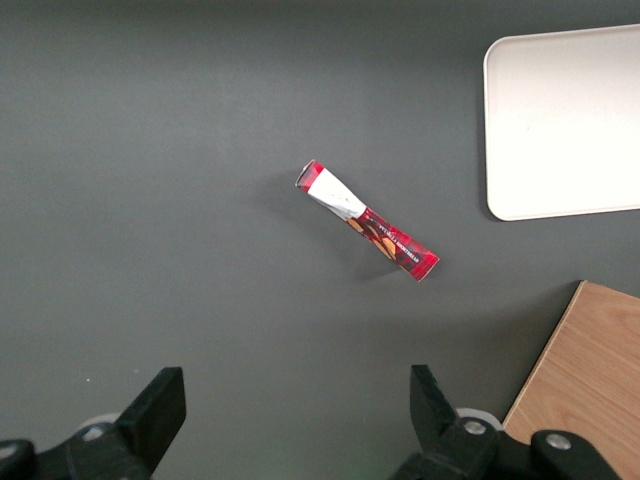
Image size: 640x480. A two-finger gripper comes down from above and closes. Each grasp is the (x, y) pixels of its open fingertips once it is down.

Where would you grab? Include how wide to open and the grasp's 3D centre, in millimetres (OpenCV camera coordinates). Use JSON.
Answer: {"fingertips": [[355, 232], [377, 205]], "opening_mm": 47, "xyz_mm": [59, -35, 522]}

